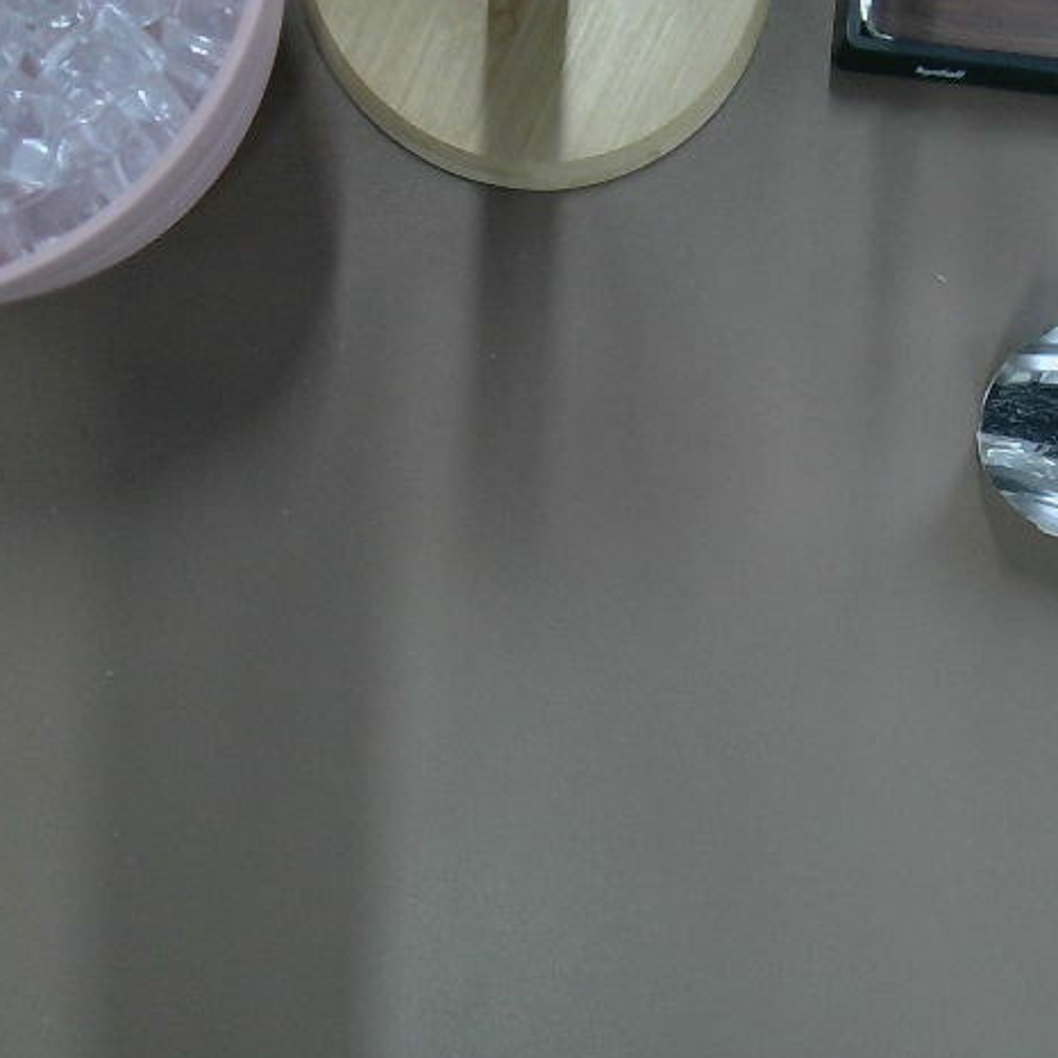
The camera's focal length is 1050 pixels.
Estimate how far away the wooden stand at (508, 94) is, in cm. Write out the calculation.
Physical span ~ 12.0 cm
Edges: (350, 94), (727, 94)
Span in pixels = 727 - 350 = 377 px
Depth = focal length * physical span / span in pixels = 1050 * 12.0 / 377 = 33.4 cm
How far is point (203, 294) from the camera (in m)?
0.335
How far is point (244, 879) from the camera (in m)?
0.341
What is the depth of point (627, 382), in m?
0.344
